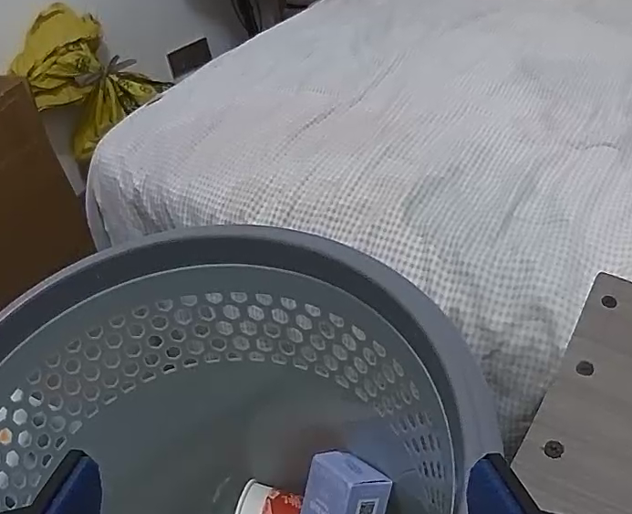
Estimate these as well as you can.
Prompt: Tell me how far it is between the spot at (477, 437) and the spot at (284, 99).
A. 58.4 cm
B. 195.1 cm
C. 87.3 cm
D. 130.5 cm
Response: A

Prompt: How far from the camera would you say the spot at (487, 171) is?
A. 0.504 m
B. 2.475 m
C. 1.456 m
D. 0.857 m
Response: A

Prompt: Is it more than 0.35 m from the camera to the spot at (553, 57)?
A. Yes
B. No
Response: A

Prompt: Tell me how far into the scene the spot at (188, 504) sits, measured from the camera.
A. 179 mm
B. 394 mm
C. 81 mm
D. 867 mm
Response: B

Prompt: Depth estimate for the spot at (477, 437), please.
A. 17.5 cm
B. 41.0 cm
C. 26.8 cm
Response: A

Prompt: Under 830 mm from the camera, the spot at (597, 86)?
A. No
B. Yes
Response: B

